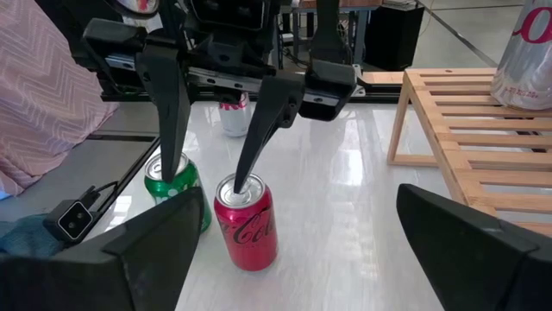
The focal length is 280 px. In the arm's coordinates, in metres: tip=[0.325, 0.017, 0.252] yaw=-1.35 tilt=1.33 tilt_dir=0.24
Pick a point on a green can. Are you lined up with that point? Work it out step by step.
Green can: pixel (164, 190)
Going straight down, the gripper lands: below the image
Error right in the image ≈ -0.156 m
Error up in the image ≈ 0.172 m
Image right, in the arm's axes = (cos(yaw), sin(yaw)) = (cos(-1.35), sin(-1.35)) = (0.219, -0.976)
Image up, in the arm's axes = (-sin(yaw), cos(yaw)) = (0.976, 0.219)
Move = error right × image right + error up × image up = -0.156 × (0.219, -0.976) + 0.172 × (0.976, 0.219) = (0.134, 0.190) m
Target = tip + move = (0.325, 0.017) + (0.134, 0.190) = (0.459, 0.207) m
Length of the move = √(0.134² + 0.190²) = 0.232 m
Lined up (within 0.02 m)? 0.232 ≥ 0.02, so no
